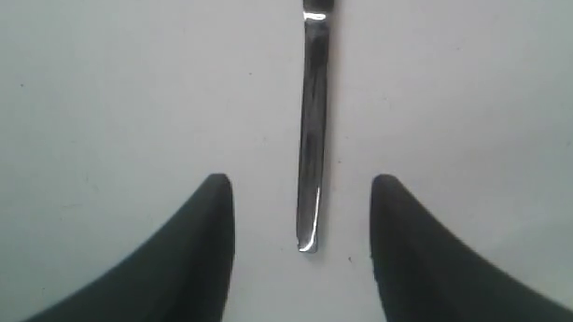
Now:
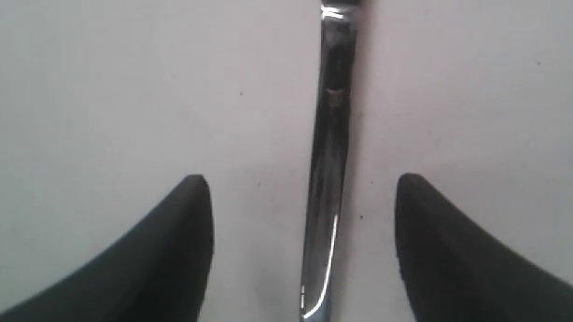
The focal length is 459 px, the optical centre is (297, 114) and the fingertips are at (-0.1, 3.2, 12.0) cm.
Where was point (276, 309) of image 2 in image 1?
[279, 234]
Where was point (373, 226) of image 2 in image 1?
[350, 168]
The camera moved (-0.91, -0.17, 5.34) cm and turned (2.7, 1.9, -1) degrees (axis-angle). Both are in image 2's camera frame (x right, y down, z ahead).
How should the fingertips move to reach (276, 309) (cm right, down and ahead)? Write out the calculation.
Same point in image 1: (279, 234)
Lens distortion: small
Corrected for the turn = (279, 234) rotated by (-2.7, -1.9, 1) degrees = (261, 257)
Parallax in y = 257 - 309 = -52 px
Pixels from centre = 257 - 114 = 143 px
Depth = (focal length * move down - pixels from centre * move ahead) / parallax = (459 * (-0.17) - 143 * 5.34) / (-52) = (-78.03 - 763.62) / (-52) = -841.65 / (-52) = 16.2 cm
Right of the camera = (x - centre x) * depth / focal length = (276 - 297) * 16.2 / 459 = -0.7 cm
Down from the camera = (y - centre y) * depth / focal length = (309 - 114) * 16.2 / 459 = 6.9 cm
Offset = (right, down, depth) - fingertips = (-0.7, 6.9, 16.2) - (-0.1, 3.2, 12.0) = (-0.6, 3.7, 4.2) cm
Between the fingers? no
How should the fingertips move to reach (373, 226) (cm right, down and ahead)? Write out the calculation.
Same point in image 1: (350, 168)
Lens distortion: small
Corrected for the turn = (350, 168) rotated by (-2.7, -1.9, 1) degrees = (334, 191)
Parallax in x = 334 - 373 = -39 px
Pixels from centre = 334 - 297 = 37 px
Depth = (focal length * move right - pixels from centre * move ahead) / parallax = (459 * (-0.91) - 37 * 5.34) / (-39) = (-417.69 - 197.58) / (-39) = -615.27 / (-39) = 15.8 cm
Right of the camera = (x - centre x) * depth / focal length = (373 - 297) * 15.8 / 459 = 2.6 cm
Down from the camera = (y - centre y) * depth / focal length = (226 - 114) * 15.8 / 459 = 3.9 cm
Offset = (right, down, depth) - fingertips = (2.6, 3.9, 15.8) - (-0.1, 3.2, 12.0) = (2.7, 0.7, 3.8) cm
Between the fingers? no
